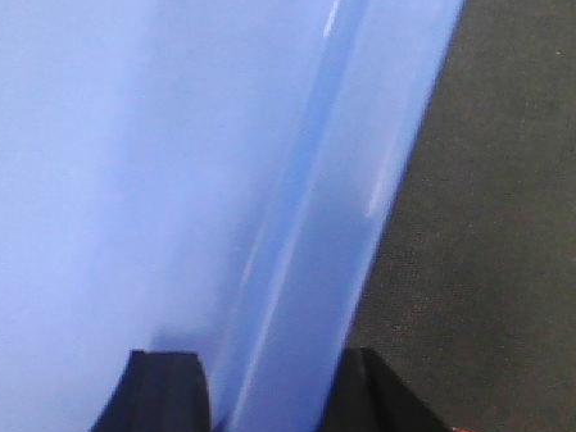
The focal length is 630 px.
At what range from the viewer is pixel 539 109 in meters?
0.346

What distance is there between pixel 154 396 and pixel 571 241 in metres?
0.286

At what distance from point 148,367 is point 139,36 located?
0.234 feet

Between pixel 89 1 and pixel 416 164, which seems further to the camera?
pixel 416 164

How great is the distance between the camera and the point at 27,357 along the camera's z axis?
0.135 metres

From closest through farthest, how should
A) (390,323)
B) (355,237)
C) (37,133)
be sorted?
1. (355,237)
2. (37,133)
3. (390,323)

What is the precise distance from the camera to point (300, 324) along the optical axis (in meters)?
0.098

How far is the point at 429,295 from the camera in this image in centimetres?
31.6

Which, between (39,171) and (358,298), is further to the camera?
(39,171)

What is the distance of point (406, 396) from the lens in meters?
0.092

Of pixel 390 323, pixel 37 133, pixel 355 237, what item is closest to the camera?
pixel 355 237

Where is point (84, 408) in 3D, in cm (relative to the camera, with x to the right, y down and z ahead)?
(-4.5, 4.2, 13.6)

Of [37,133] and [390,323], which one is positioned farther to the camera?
[390,323]

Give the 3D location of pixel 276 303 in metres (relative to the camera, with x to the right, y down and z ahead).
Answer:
(-0.002, 0.014, 0.100)

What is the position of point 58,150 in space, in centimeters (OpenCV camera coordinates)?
(-4.9, -1.4, 13.2)

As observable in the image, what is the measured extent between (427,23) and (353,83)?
0.015 meters

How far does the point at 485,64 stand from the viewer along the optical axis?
0.357 m

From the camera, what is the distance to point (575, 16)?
0.359 metres

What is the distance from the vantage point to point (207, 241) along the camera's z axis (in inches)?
5.35

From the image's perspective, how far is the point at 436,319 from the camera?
1.033 feet

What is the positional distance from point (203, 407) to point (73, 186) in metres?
0.062

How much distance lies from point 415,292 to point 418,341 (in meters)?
0.024
